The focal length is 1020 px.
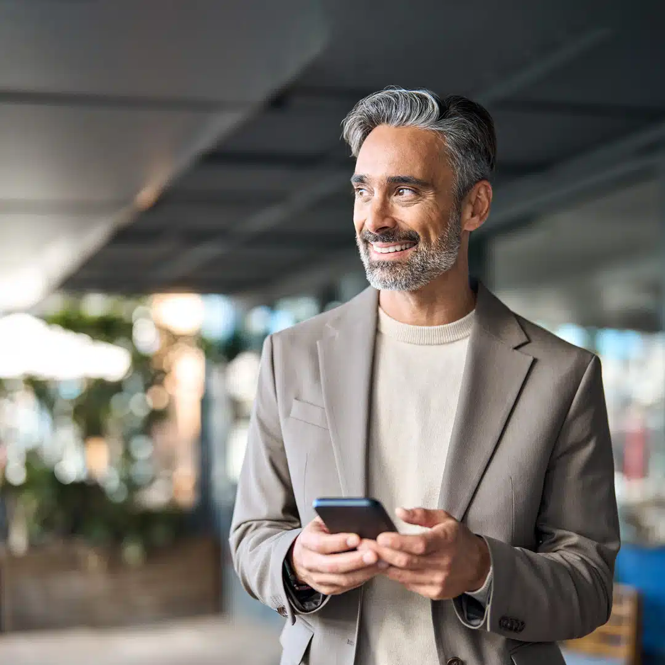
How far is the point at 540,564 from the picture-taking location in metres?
1.57

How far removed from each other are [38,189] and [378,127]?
3.47 m

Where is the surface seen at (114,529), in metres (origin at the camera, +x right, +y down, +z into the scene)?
(-1.85, 1.67, 8.70)

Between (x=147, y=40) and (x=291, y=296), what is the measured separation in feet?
18.2

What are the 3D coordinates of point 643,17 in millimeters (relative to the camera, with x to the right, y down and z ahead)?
(874, -885, 2877)

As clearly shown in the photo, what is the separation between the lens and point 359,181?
66.1 inches

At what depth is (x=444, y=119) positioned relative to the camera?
1699 mm

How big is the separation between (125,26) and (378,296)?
1339 mm

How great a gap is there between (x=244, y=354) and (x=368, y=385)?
797 centimetres

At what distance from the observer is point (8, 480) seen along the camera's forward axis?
8727 millimetres

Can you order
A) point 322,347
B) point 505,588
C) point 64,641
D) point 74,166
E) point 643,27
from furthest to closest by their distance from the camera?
1. point 64,641
2. point 74,166
3. point 643,27
4. point 322,347
5. point 505,588

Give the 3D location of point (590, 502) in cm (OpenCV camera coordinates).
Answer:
(42, 28, 166)

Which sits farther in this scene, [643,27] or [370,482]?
[643,27]

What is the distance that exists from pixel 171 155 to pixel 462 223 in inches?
108

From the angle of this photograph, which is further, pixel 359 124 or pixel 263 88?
pixel 263 88

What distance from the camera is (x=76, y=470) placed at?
9133 mm

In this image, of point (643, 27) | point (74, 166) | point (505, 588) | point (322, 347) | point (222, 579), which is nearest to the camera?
point (505, 588)

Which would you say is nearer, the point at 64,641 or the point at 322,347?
the point at 322,347

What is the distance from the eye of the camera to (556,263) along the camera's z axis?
5086 mm

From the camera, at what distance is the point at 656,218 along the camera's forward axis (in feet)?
14.5

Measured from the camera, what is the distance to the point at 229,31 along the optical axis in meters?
2.84

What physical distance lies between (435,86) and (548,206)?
5.75 ft

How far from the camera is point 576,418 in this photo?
5.47 ft
